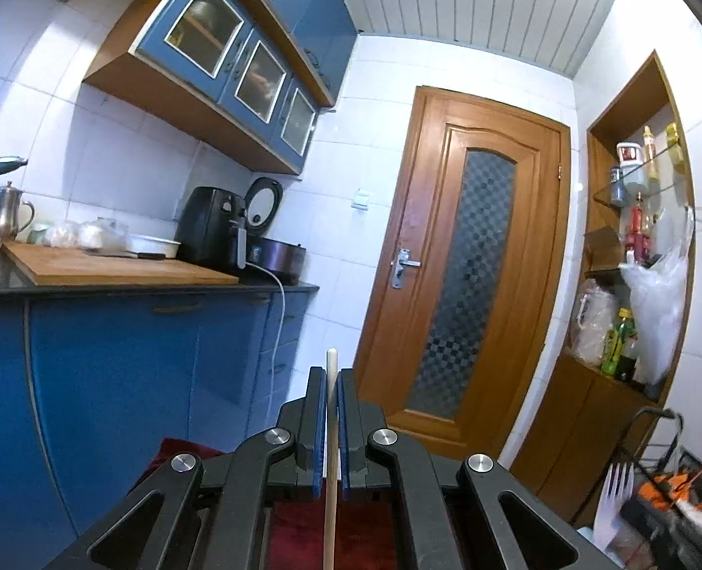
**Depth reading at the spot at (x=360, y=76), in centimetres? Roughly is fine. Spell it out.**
one hundred forty-two centimetres

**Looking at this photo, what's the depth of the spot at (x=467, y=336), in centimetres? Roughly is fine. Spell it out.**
one hundred thirty centimetres

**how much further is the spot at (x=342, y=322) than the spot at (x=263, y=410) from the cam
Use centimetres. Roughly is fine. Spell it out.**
twenty-one centimetres

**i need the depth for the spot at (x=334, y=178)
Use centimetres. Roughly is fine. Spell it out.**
one hundred forty-five centimetres

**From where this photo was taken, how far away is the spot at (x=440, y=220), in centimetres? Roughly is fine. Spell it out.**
one hundred thirty-two centimetres

